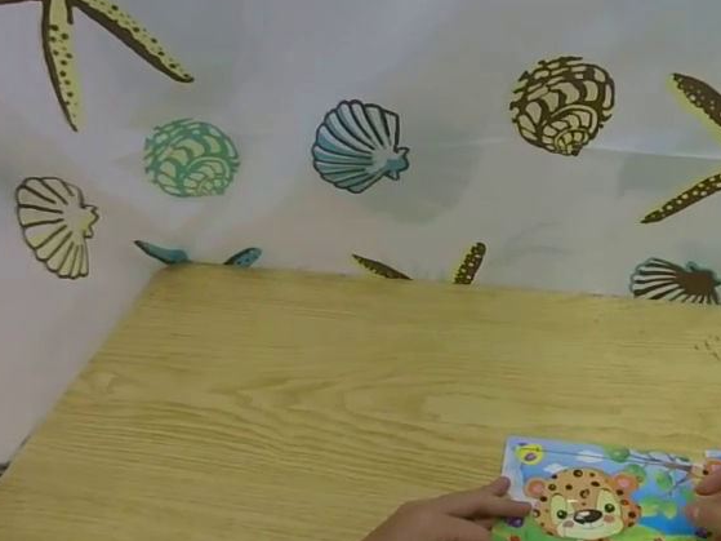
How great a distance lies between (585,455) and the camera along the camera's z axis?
1.731 feet

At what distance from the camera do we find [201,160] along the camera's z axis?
0.676 m

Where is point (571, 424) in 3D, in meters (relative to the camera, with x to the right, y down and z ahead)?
(0.177, 0.143, 0.552)

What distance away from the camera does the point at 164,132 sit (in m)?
0.642

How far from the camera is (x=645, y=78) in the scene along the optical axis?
0.498 metres

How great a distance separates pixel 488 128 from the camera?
0.565 metres

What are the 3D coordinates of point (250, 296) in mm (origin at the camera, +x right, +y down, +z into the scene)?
(-109, 30, 737)

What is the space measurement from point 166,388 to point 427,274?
0.896 feet

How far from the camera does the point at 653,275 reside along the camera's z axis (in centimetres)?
63.7

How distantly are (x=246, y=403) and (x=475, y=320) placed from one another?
0.746 feet

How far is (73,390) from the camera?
658 millimetres

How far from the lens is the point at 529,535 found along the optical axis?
1.593 feet

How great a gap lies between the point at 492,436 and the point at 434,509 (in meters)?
0.114

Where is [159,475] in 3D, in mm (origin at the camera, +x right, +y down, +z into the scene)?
(-153, 179, 571)

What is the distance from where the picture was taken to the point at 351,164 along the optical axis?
0.609 metres

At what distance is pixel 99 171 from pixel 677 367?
546mm

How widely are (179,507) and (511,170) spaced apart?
401mm
